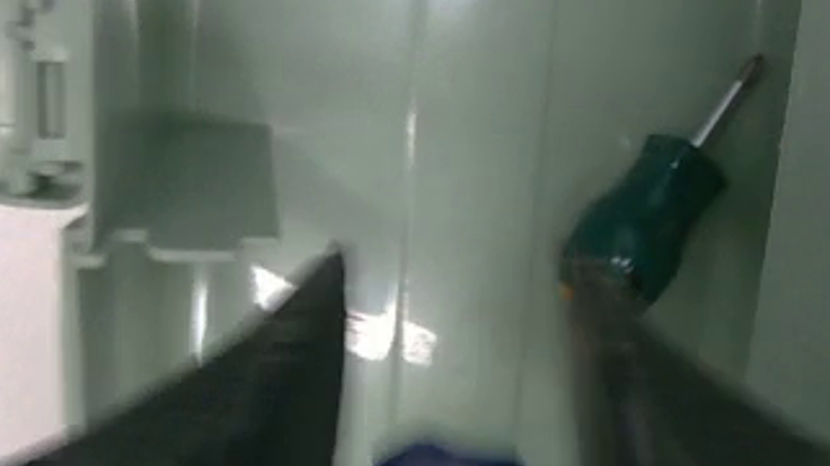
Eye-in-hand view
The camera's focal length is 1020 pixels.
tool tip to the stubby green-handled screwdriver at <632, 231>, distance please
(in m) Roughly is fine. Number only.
0.17

